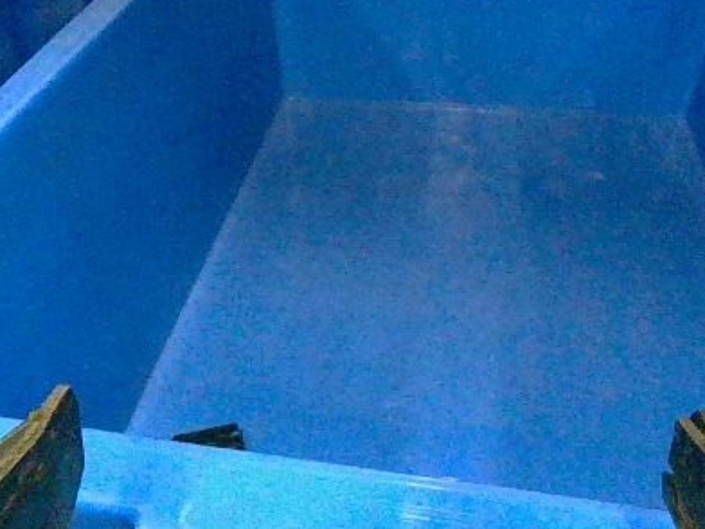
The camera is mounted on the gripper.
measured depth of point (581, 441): 33 centimeters
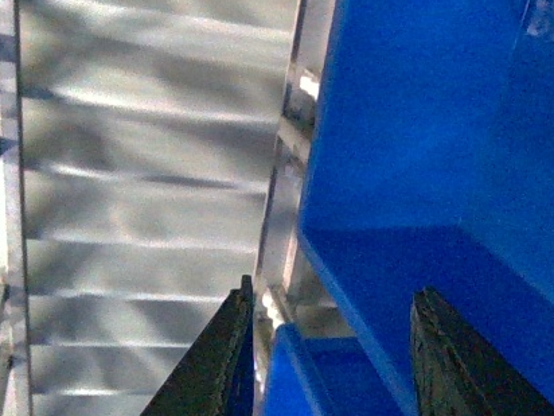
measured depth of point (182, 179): 111 centimeters
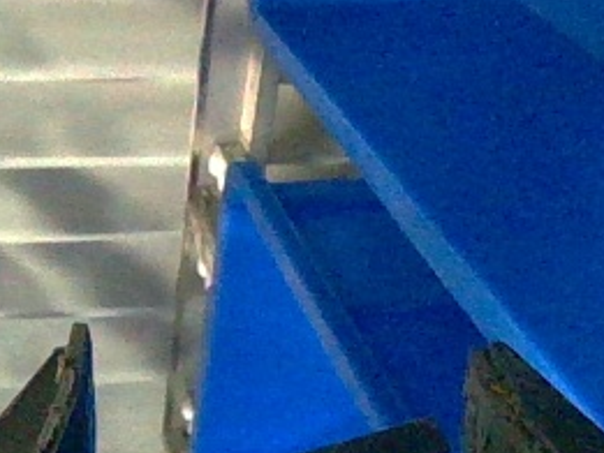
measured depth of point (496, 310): 34 centimeters
